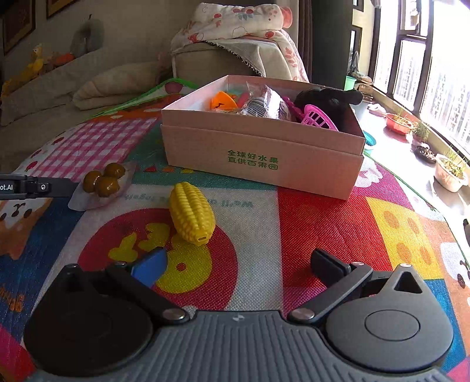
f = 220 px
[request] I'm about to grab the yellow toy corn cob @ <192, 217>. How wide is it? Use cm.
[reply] About 3.1 centimeters.
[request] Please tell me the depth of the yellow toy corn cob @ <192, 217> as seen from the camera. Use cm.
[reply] About 14.9 centimeters.
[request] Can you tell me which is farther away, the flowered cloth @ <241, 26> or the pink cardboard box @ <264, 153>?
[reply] The flowered cloth.
